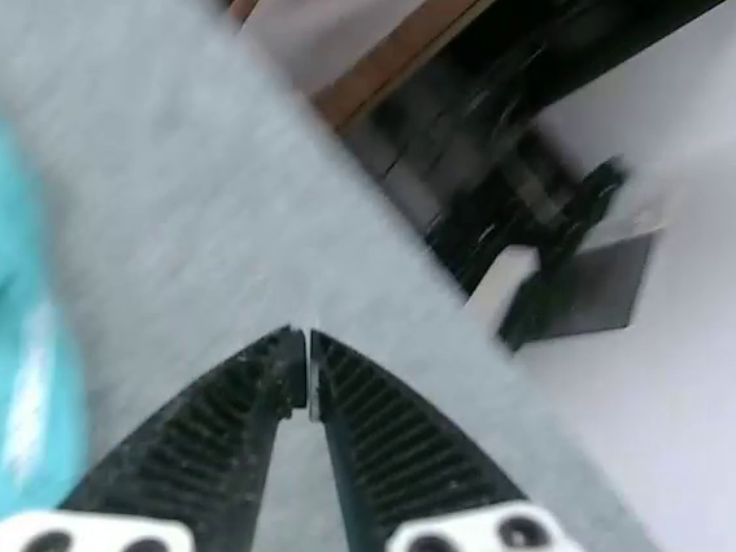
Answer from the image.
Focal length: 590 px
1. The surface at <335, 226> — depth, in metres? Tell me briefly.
In camera coordinates, the surface at <335, 226> has a depth of 0.343 metres.
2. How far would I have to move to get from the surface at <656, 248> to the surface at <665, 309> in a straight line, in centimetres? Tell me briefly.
The estimated distance from the surface at <665, 309> to the surface at <656, 248> is 16.5 centimetres.
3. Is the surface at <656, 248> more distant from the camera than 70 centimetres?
Yes.
